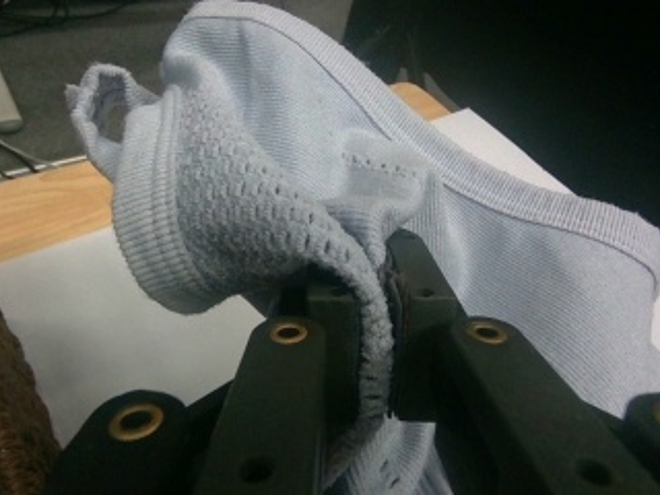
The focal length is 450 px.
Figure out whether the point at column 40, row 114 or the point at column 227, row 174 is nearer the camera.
point at column 227, row 174
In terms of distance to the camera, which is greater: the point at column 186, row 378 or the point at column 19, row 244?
point at column 19, row 244
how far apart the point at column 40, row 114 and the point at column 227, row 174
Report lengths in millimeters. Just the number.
1433
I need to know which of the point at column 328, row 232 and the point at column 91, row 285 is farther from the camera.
point at column 91, row 285
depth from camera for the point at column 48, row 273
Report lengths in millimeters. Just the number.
300
